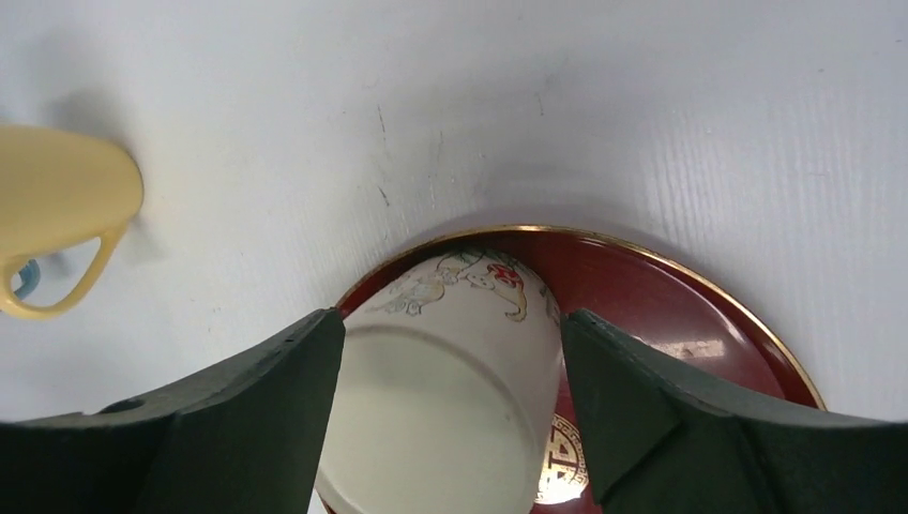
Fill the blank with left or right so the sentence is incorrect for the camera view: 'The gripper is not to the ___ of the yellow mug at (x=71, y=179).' right
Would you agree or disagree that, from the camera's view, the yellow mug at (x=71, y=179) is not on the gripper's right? agree
